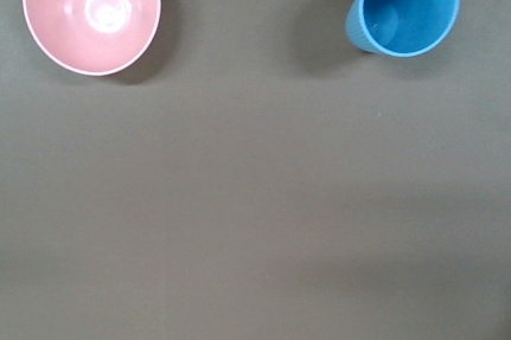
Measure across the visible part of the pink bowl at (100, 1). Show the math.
Physical size ≈ 13.6 cm
Edge pixels: (23, 1), (160, 1)
Apparent size = 160 - 23 = 137 px
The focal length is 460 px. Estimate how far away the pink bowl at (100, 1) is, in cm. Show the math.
Depth = focal length * physical size / apparent size = 460 * 13.6 / 137 = 45.7 cm
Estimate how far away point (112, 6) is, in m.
0.490
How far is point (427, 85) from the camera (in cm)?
49.8
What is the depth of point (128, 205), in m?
0.547
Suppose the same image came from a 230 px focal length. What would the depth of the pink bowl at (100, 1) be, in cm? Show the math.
Depth = focal length * physical size / apparent size = 230 * 13.6 / 137 = 22.8 cm
